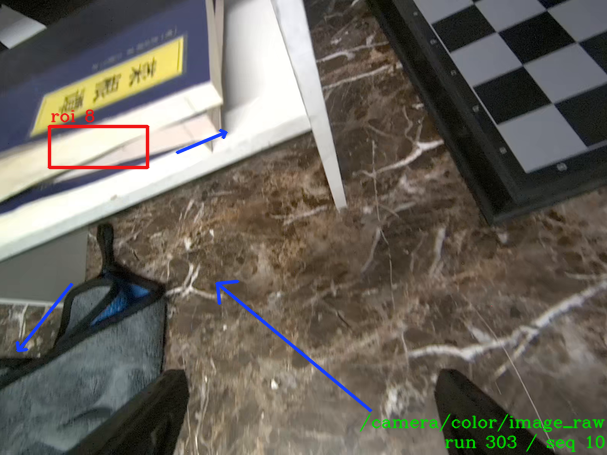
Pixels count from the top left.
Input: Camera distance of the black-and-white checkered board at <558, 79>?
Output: Its depth is about 19.1 cm.
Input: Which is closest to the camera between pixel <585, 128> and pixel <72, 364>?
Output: The nearer one is pixel <585, 128>.
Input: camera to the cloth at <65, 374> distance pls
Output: Roughly 24.4 cm.
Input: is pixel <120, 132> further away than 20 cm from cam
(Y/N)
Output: N
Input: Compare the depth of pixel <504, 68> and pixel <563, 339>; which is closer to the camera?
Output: That's pixel <563, 339>.
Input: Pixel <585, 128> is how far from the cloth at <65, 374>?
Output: Looks like 47.4 cm.
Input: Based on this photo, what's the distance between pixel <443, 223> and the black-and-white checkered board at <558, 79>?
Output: Estimated: 12.7 cm.
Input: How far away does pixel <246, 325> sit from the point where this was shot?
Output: Close to 24.1 cm.
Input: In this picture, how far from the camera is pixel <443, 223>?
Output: 22.1 cm from the camera.
